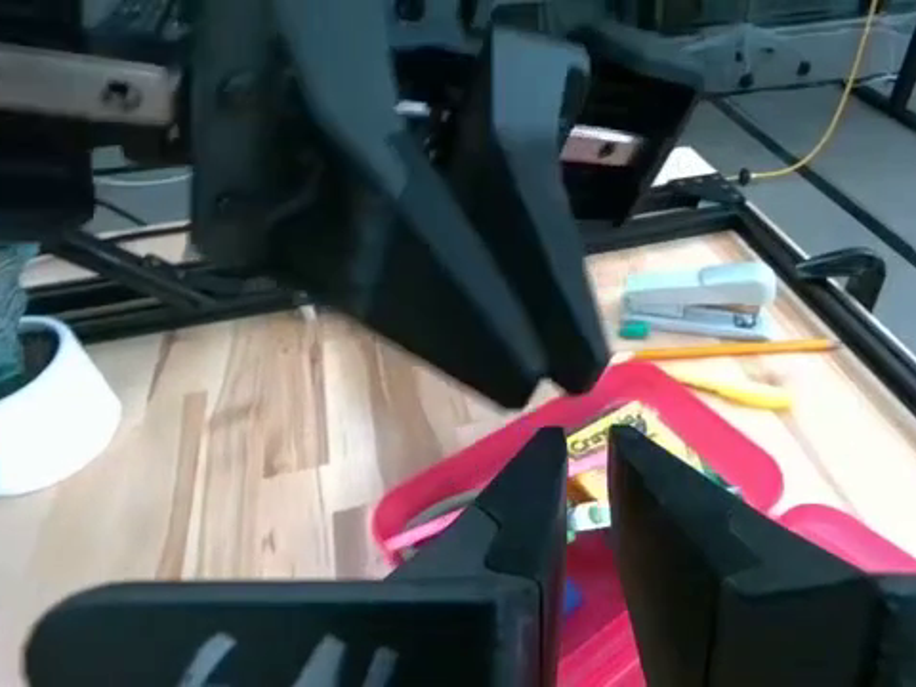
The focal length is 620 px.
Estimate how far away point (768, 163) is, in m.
2.622
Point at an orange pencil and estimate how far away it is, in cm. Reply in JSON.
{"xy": [731, 350], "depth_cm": 49.1}
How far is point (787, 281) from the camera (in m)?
0.554
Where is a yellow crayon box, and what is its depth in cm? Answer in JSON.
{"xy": [590, 441], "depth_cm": 39.2}
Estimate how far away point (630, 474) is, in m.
0.087
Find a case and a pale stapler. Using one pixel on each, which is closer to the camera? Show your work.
Case: pixel (712, 449), depth ≈ 38.3 cm
Pale stapler: pixel (703, 298), depth ≈ 49.0 cm
Depths: 38.3 < 49.0
Closer to the camera: case
